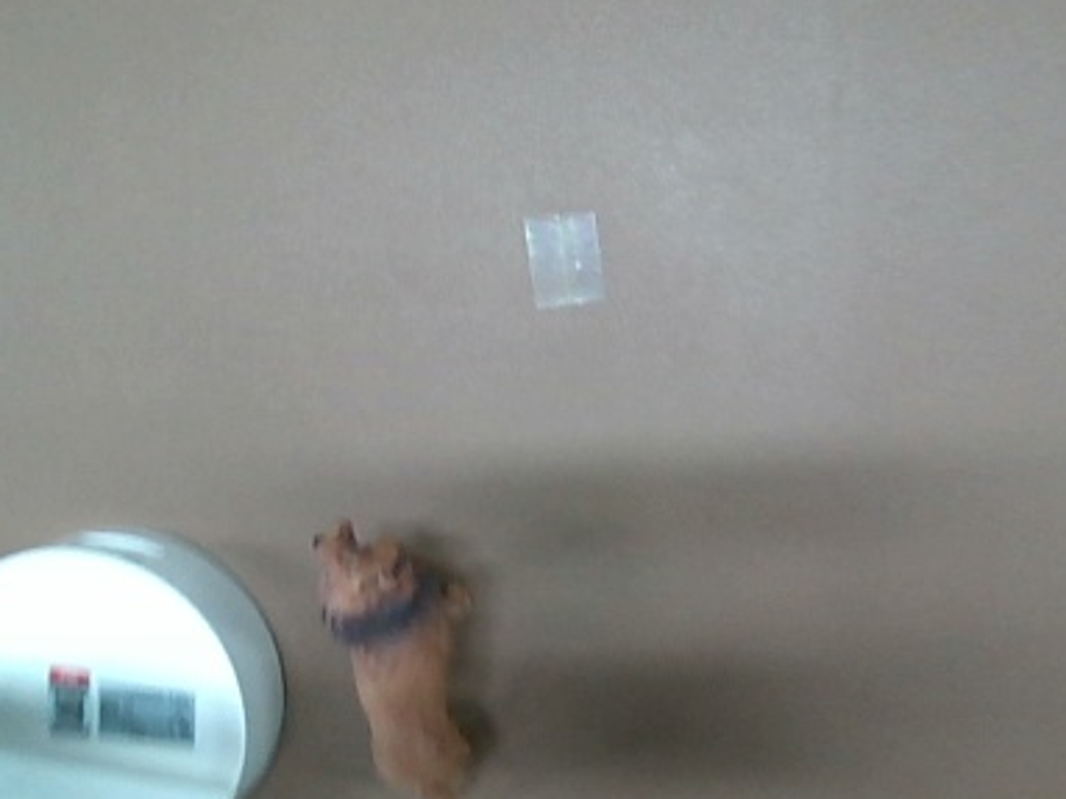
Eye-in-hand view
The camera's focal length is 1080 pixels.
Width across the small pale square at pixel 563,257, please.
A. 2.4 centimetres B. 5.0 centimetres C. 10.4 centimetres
A
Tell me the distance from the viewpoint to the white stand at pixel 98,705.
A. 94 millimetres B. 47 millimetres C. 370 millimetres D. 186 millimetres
C
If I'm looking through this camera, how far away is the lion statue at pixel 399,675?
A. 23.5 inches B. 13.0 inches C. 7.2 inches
B
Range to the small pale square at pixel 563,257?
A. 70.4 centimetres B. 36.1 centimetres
B
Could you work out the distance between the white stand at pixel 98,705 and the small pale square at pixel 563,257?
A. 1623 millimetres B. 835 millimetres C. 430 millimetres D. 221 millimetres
D
